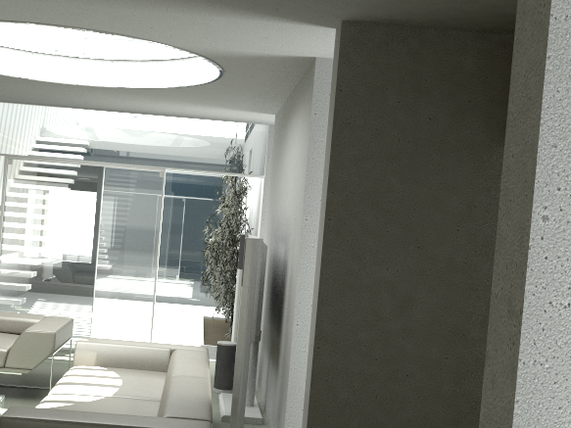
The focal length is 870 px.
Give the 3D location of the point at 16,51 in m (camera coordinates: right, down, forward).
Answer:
(-2.37, -1.43, 7.52)

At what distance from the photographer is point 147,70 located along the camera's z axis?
25.1ft

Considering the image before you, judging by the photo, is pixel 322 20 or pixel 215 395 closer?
pixel 322 20

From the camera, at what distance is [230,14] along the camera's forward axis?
4.77 metres

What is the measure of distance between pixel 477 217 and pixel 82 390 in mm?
2641

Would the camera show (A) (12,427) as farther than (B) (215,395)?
No

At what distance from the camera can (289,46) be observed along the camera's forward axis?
18.1ft

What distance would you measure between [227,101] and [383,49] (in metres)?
3.58

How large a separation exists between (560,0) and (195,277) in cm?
1420

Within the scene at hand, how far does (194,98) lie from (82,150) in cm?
201

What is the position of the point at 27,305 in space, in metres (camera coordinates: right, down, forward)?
(-2.86, 1.01, 9.45)

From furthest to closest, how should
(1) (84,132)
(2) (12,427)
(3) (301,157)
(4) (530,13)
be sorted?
(1) (84,132) → (3) (301,157) → (2) (12,427) → (4) (530,13)

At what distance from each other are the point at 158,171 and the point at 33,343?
3.23 metres

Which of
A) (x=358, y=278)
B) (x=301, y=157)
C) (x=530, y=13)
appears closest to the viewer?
(x=530, y=13)

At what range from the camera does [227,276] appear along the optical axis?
10.4m

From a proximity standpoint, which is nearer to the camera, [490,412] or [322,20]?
[490,412]

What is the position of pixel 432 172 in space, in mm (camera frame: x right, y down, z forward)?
(791, -221, 4805)

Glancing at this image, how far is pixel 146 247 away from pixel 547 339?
8.04m

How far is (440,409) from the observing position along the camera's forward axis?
480cm

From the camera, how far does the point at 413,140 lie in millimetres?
4798

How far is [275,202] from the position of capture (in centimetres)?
798

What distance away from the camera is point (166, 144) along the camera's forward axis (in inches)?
380

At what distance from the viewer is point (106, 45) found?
730 centimetres
